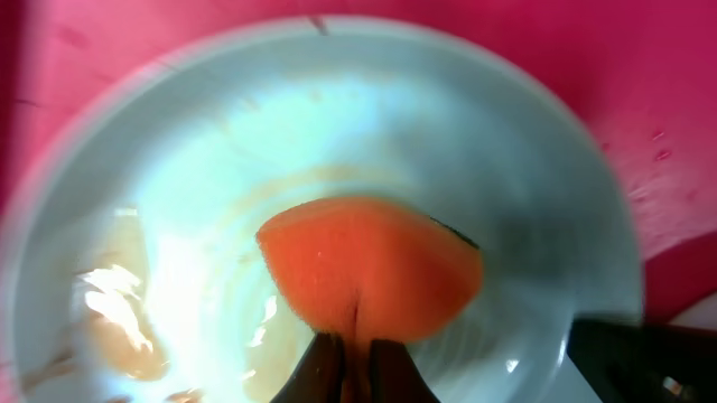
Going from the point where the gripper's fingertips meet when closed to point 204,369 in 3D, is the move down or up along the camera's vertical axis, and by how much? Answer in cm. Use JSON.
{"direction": "down", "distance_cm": 2.4}

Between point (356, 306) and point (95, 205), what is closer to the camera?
point (356, 306)

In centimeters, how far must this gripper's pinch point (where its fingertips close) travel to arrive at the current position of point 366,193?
4.0

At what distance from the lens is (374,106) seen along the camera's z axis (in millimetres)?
104

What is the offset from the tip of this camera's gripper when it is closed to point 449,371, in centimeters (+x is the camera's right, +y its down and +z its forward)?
(3.3, 2.5, 3.2)

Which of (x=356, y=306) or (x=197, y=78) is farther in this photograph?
(x=197, y=78)

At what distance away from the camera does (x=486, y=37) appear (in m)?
0.105

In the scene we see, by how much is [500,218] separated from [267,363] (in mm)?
92

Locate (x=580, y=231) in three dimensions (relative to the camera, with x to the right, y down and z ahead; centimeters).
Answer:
(6.8, 0.9, 11.0)

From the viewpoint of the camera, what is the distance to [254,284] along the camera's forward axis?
0.384 ft

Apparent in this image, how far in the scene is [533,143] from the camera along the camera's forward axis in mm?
105

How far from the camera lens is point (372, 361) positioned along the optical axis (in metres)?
0.069

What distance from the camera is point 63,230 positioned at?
108 mm

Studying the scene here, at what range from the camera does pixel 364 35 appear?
0.101 m

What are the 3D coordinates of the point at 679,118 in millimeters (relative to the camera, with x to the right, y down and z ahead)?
(104, -28, 117)

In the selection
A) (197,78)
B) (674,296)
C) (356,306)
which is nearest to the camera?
(356,306)

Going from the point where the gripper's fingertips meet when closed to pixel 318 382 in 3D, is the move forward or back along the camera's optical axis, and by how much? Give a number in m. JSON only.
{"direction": "back", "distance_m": 0.034}

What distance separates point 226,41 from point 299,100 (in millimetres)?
25

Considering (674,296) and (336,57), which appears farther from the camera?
(674,296)

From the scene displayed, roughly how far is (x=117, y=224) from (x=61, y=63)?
0.046m

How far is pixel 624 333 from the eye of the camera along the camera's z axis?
4.18 inches

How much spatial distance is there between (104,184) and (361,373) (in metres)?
0.091

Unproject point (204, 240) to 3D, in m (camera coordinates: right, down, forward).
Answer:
(-0.048, 0.012, 0.112)

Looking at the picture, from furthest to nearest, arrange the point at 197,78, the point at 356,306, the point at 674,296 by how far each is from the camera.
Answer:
1. the point at 674,296
2. the point at 197,78
3. the point at 356,306

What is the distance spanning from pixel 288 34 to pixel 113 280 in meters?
0.093

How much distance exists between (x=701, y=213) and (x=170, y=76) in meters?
0.180

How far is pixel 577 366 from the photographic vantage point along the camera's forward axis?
0.394 feet
